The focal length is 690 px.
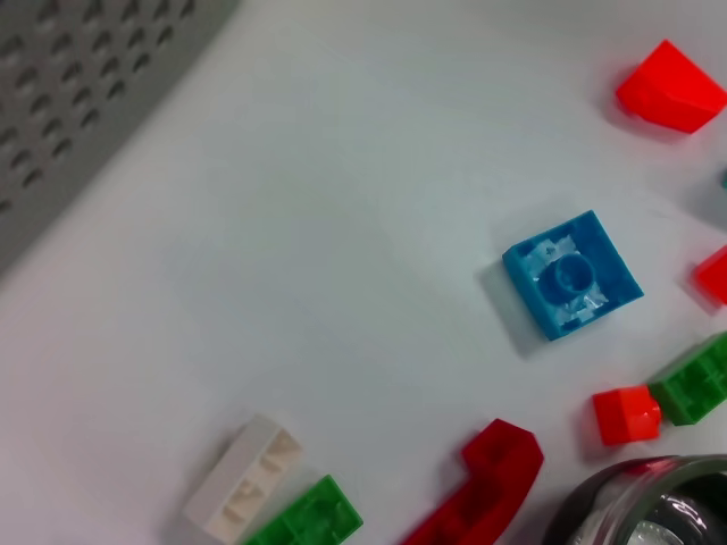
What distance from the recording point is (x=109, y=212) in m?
0.211

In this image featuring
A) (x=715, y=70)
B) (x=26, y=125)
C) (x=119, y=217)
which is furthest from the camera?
(x=715, y=70)

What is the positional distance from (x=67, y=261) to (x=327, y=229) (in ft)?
0.257

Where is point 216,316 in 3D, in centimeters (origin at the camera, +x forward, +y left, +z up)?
(20.8, 4.2, -1.2)

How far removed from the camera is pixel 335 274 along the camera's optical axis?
0.715 feet

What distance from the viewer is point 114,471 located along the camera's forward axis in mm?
191

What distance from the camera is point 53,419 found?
0.192m

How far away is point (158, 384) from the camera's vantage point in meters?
0.199

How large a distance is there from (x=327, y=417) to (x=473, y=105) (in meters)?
0.120

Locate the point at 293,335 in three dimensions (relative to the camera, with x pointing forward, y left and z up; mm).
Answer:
(210, 19, -18)

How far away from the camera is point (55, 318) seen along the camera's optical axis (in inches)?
7.86

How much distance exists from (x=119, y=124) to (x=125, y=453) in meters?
0.091

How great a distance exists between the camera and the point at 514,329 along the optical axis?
223 millimetres

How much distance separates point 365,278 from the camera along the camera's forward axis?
0.719ft

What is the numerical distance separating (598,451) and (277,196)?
0.420ft

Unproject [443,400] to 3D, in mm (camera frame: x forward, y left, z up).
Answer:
(212, -27, -38)

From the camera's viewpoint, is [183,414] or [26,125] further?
[183,414]

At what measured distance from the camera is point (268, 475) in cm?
19.0

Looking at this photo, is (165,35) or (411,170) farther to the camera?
(411,170)

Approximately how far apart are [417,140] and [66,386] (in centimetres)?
13.5

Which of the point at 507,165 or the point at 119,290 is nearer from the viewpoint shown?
the point at 119,290

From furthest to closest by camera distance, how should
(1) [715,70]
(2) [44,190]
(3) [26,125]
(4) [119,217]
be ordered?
(1) [715,70] > (4) [119,217] > (2) [44,190] > (3) [26,125]

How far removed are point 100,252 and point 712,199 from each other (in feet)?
0.686
